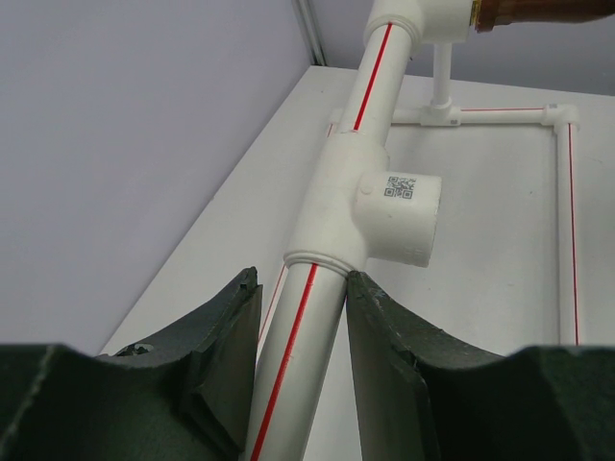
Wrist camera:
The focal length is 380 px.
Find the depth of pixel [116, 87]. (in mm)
about 502 millimeters
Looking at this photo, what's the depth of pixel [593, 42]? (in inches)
about 21.6 inches
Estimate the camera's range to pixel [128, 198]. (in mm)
about 553 millimeters
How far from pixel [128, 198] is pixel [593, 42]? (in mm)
about 721 millimeters
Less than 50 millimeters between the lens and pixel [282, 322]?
no
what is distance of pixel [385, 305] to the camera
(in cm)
about 10.5 centimeters
